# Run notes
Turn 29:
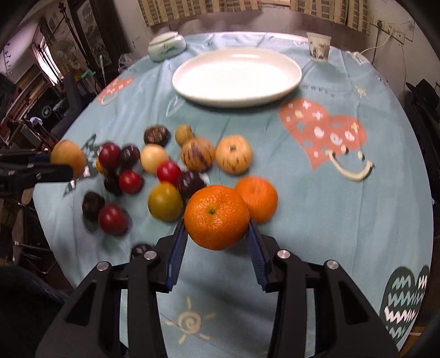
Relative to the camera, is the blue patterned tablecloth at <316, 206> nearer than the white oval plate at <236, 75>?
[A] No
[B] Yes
[B] Yes
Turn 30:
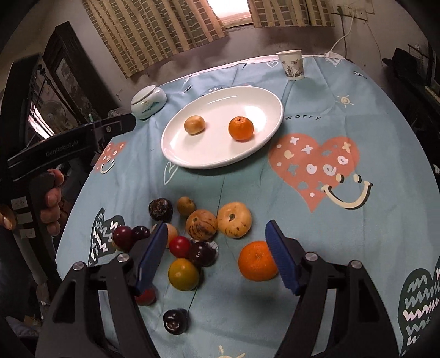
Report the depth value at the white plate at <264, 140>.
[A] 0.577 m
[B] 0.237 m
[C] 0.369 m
[B] 0.237 m
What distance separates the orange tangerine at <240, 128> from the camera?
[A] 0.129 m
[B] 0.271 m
[B] 0.271 m
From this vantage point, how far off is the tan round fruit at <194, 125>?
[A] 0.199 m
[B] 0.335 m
[B] 0.335 m
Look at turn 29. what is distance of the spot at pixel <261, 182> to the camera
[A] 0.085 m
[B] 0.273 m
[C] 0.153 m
[C] 0.153 m
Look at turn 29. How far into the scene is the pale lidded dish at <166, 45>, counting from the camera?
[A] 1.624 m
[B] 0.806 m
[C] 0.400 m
[C] 0.400 m
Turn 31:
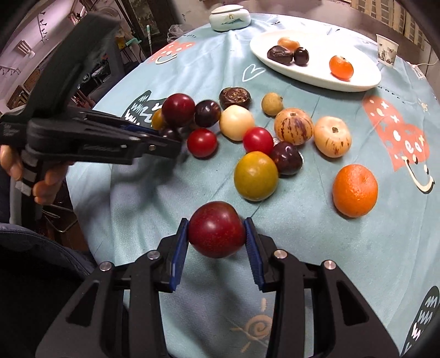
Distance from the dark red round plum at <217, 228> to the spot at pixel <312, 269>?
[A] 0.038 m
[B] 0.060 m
[B] 0.060 m
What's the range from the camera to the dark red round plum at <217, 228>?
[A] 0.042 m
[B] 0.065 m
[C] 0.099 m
[C] 0.099 m
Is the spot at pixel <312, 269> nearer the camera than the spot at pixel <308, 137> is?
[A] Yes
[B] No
[A] Yes
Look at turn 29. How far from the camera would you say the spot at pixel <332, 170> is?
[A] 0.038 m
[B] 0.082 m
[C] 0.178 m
[C] 0.178 m
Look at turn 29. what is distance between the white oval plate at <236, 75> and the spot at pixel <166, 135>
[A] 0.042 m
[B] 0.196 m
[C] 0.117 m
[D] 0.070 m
[B] 0.196 m
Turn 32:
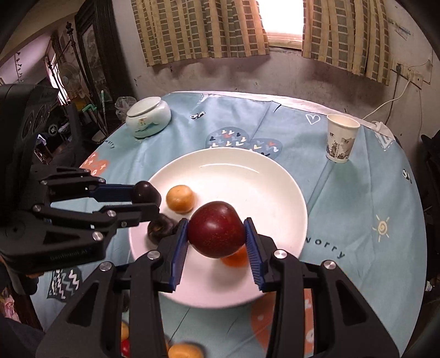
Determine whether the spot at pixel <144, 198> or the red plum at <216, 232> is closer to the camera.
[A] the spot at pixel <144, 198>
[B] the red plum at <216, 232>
[B] the red plum at <216, 232>
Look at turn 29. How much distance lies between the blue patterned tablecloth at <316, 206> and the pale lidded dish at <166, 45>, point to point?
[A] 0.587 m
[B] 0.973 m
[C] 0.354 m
[A] 0.587 m
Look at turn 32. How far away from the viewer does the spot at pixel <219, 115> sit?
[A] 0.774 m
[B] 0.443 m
[B] 0.443 m
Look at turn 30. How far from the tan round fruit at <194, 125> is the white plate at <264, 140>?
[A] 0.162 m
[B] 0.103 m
[A] 0.162 m
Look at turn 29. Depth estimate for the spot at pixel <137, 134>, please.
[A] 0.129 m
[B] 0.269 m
[B] 0.269 m
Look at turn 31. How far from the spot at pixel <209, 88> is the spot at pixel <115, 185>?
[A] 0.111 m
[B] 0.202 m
[B] 0.202 m
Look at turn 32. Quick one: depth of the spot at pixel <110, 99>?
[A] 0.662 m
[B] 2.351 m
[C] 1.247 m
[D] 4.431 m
[C] 1.247 m
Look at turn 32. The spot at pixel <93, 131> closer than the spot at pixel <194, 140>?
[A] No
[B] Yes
[A] No
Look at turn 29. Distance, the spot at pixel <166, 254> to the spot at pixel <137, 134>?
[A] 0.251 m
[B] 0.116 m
[A] 0.251 m
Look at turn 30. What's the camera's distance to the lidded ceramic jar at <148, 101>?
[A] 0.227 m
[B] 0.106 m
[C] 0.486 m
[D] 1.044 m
[C] 0.486 m
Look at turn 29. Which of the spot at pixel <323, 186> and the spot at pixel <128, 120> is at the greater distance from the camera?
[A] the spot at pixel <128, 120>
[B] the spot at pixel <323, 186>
[A] the spot at pixel <128, 120>
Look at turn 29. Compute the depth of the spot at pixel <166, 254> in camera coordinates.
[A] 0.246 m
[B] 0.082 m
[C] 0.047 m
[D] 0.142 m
[B] 0.082 m
